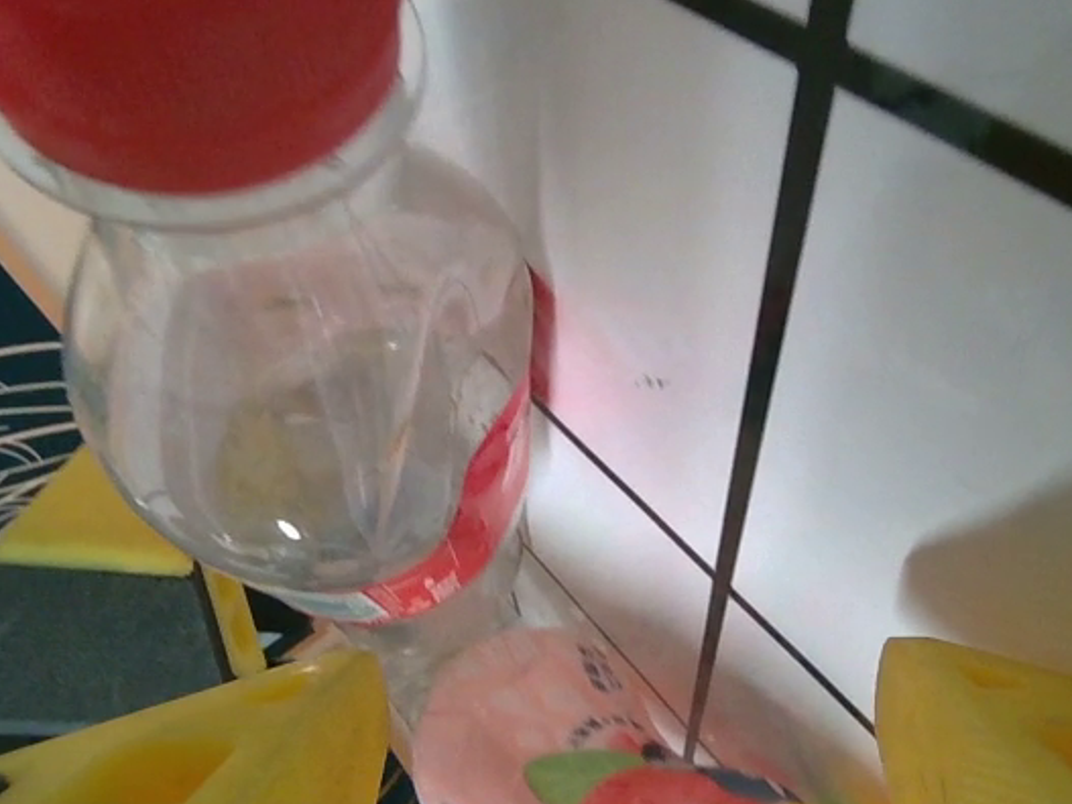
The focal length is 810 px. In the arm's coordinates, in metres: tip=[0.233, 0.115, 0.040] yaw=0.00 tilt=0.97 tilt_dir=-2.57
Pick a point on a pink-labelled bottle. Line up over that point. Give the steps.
Pink-labelled bottle: pixel (228, 381)
Where the gripper would land: (819, 522)
Gap right in the picture ≈ -0.057 m
Gap up in the picture ≈ 0.017 m
Picture right, in the arm's axes = (cos(yaw), sin(yaw)) = (cos(0.00), sin(0.00)) = (1.000, 0.000)
Picture up, in the arm's axes = (-sin(yaw), cos(yaw)) = (0.000, 1.000)
Move = gap right × picture right + gap up × picture up = -0.057 × (1.000, 0.000) + 0.017 × (0.000, 1.000) = (-0.057, 0.017) m
New position = tip + move = (0.233, 0.115) + (-0.057, 0.017) = (0.176, 0.132) m
Distance to move = √((-0.057)² + 0.017²) = 0.059 m
Lined up before moving (within 0.02 m)? 0.059 ≥ 0.02, so no
